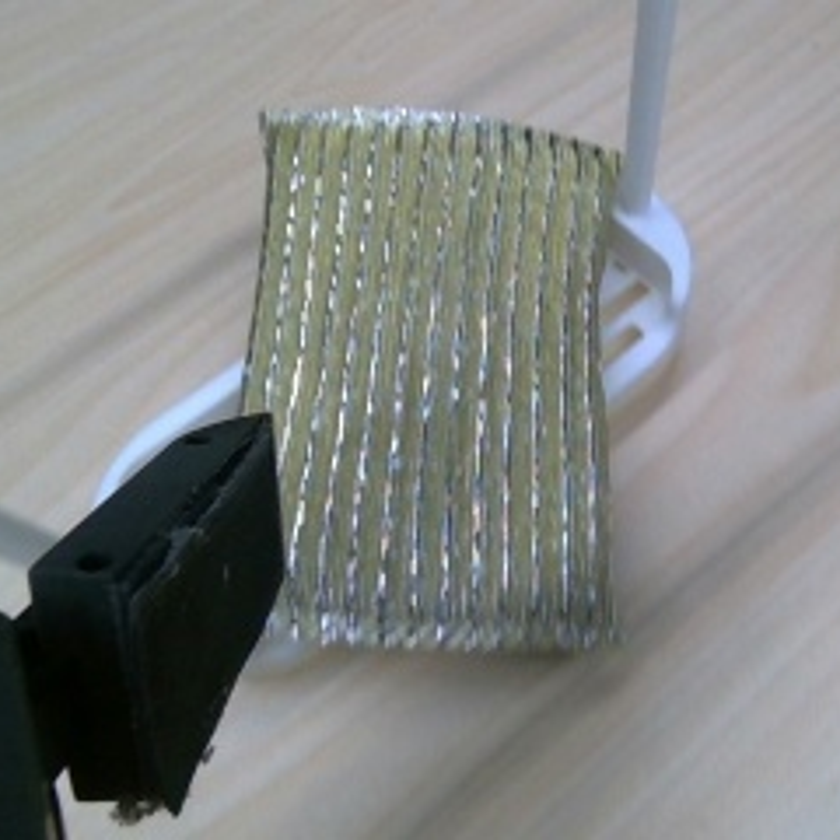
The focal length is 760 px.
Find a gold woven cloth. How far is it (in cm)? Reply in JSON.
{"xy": [442, 372], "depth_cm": 17.1}
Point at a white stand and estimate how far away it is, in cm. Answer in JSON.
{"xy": [649, 264], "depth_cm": 19.7}
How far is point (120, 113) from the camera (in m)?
0.263
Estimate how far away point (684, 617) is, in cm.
18.4
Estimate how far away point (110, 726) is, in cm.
6.6
